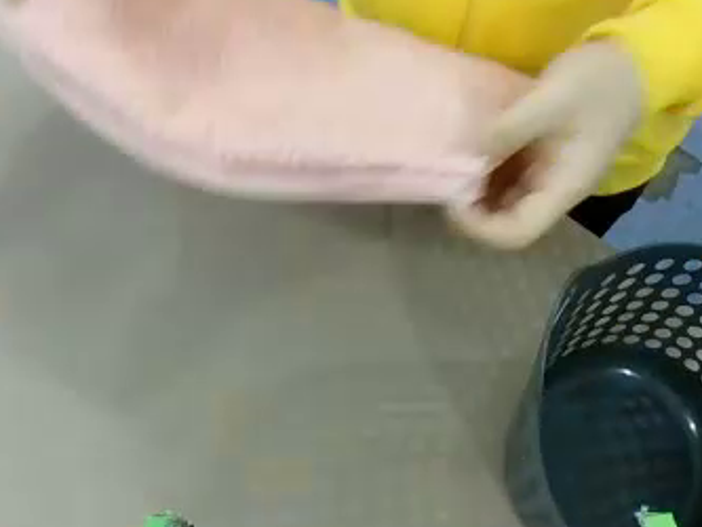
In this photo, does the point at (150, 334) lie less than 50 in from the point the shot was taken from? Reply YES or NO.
YES.
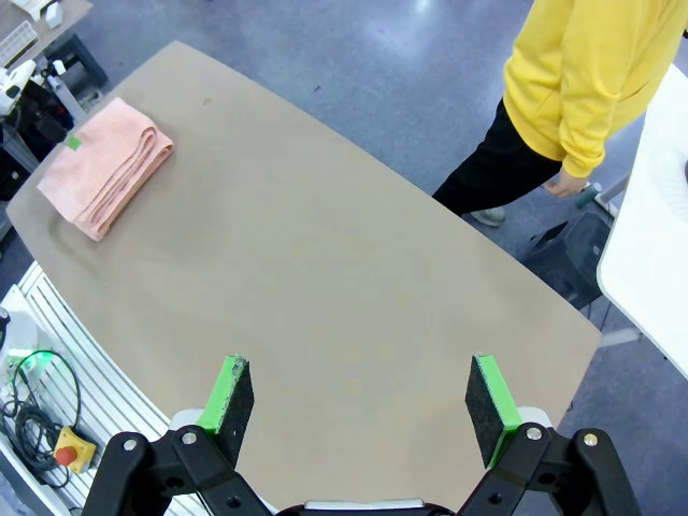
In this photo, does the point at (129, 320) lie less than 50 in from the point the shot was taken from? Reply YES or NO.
YES.
